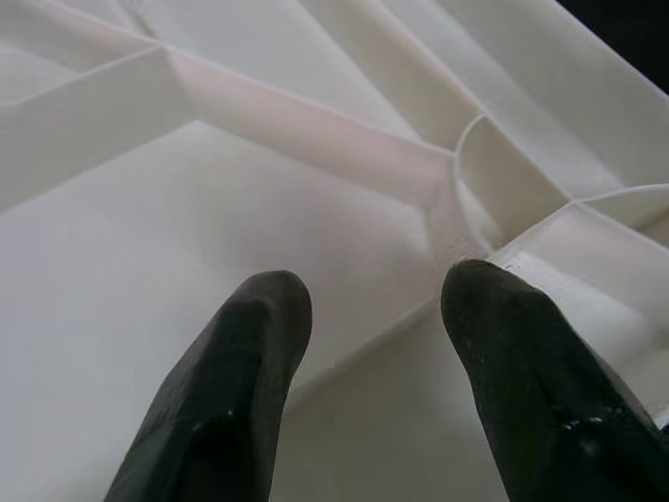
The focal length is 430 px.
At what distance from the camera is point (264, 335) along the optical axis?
69mm

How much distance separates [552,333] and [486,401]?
0.020m

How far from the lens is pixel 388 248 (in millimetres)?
152

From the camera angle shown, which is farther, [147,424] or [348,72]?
[348,72]

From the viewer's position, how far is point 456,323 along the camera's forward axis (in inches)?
3.74

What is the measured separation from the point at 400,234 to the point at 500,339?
84mm

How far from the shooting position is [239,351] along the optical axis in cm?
6.4

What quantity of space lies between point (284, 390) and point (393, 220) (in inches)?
3.50

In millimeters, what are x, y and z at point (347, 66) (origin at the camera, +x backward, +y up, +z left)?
(-191, 84, -4)

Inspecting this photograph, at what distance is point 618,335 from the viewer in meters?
0.136

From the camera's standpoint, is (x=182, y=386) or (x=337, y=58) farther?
(x=337, y=58)

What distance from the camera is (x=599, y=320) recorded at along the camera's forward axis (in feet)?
0.454

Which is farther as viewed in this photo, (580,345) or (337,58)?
(337,58)

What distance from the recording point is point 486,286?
0.271 feet

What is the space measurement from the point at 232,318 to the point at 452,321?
5.2 cm

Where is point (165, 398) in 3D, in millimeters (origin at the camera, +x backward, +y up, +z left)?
(-61, -21, 25)

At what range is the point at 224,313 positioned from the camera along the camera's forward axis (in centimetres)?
7.2
